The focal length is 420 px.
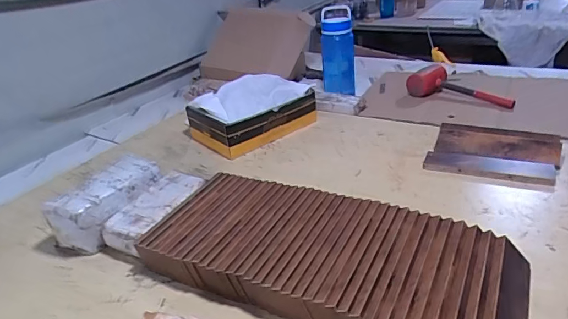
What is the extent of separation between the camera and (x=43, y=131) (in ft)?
4.849

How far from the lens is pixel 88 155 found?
50.76 inches

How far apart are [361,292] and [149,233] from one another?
0.386 metres

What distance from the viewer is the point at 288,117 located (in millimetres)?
1161

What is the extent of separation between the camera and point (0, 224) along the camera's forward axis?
0.949 m

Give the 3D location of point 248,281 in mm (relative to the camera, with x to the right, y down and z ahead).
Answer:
(-52, 178, 611)

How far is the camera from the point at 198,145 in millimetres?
1222

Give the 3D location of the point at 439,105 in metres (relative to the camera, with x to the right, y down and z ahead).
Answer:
(0.467, -0.161, 1.257)

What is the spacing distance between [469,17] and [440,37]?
6.45 inches

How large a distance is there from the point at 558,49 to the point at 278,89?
137.4 centimetres

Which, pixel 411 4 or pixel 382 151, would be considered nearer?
pixel 382 151

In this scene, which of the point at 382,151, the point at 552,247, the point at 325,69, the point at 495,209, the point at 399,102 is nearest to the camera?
the point at 552,247

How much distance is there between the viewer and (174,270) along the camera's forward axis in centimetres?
69.4

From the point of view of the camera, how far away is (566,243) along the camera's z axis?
2.237 feet

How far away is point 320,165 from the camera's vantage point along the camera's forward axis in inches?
40.38

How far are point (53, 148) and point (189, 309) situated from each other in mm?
1146

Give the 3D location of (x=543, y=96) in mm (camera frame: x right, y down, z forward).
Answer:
(862, -209, 1392)

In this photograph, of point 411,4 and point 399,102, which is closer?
point 399,102

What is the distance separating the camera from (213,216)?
76.2 centimetres

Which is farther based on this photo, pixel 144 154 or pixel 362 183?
pixel 144 154

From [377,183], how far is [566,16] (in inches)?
63.31

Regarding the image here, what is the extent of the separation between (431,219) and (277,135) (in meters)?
0.565

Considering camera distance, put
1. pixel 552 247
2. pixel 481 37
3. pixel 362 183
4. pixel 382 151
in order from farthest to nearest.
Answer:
1. pixel 481 37
2. pixel 382 151
3. pixel 362 183
4. pixel 552 247
